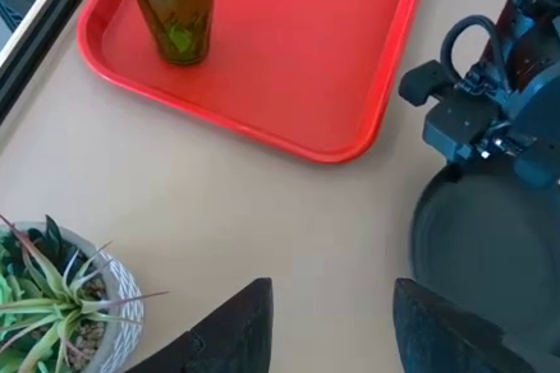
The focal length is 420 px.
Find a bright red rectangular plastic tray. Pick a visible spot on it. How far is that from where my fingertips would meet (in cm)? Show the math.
Where the fingertips would meet: at (334, 297), depth: about 11.0 cm
Bright red rectangular plastic tray: at (290, 79), depth: about 49.9 cm
Forward = object depth - fingertip depth = 49.9 - 11.0 = 38.9 cm
Right of the fingertips: about -1.7 cm
Down from the fingertips: about -19.4 cm
Total distance = sqrt(forward^2 + right^2 + down^2) = sqrt(38.9^2 + (-1.7)^2 + (-19.4)^2) = 43.5 cm
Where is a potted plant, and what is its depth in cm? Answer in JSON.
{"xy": [53, 321], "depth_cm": 25.7}
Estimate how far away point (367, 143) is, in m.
0.471
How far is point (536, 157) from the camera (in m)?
0.388
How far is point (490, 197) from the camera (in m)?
0.498
